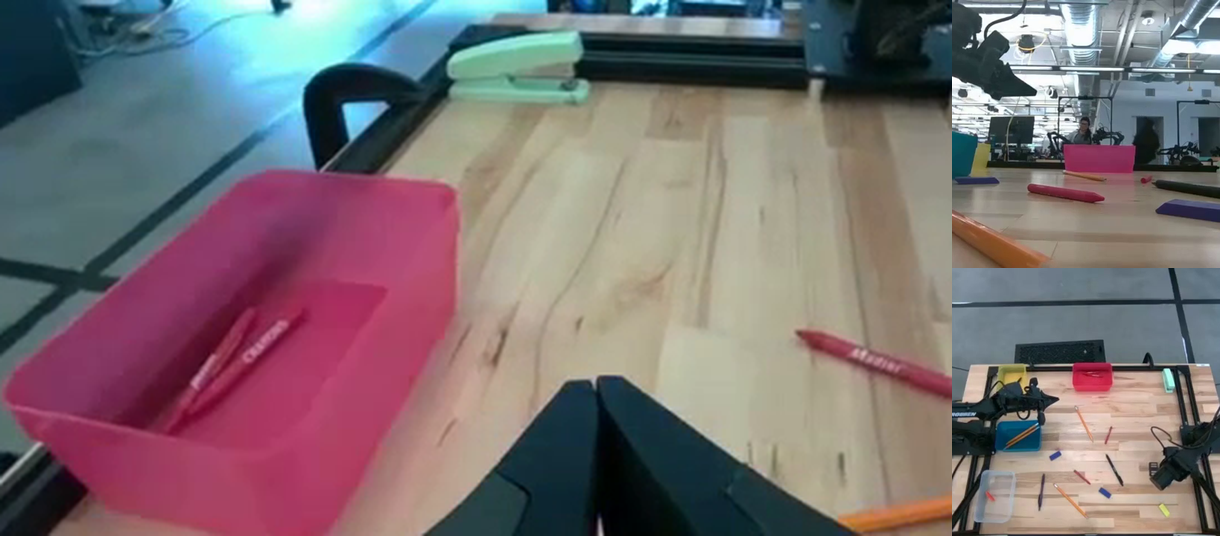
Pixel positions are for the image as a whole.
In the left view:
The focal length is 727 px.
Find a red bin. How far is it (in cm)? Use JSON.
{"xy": [248, 378], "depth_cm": 35.9}
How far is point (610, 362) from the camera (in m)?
0.355
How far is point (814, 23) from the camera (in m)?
0.646
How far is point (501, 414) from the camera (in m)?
0.332
